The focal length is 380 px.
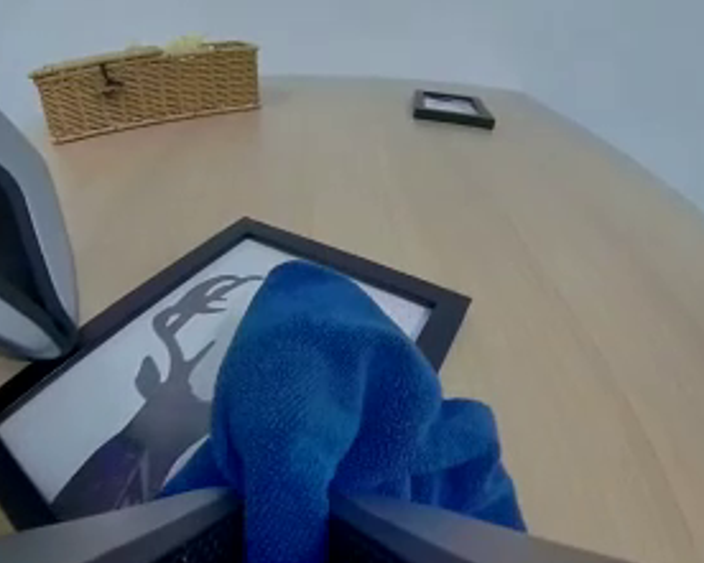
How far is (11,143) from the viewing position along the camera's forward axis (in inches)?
4.90

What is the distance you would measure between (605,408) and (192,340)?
0.639 feet

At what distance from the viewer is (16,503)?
0.09 meters

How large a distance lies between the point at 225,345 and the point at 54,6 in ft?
3.22

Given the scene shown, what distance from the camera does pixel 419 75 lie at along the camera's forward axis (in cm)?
81.3

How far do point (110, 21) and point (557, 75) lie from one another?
1010 millimetres

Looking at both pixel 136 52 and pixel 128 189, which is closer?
pixel 128 189

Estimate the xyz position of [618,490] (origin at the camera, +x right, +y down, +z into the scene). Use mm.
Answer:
(109, 81, 130)

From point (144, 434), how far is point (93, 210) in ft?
0.78

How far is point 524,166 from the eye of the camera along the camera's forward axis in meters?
0.41

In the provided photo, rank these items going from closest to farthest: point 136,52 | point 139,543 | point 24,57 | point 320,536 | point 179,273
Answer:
1. point 139,543
2. point 320,536
3. point 179,273
4. point 136,52
5. point 24,57

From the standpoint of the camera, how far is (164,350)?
15.7 cm

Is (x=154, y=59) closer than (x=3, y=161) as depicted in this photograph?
No

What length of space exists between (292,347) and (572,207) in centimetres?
33.2

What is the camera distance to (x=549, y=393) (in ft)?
0.55

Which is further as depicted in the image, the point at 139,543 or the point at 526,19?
the point at 526,19

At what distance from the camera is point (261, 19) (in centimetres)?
70.8

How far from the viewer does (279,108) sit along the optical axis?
541 mm

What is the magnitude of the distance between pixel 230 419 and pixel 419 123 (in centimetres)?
50.2

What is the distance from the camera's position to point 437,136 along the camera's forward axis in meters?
0.47

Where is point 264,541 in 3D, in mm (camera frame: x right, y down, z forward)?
(-20, 63, 80)

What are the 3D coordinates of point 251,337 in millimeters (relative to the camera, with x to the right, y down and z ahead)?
(-30, 17, 110)

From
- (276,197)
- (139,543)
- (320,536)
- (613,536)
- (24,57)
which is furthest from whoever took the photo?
(24,57)
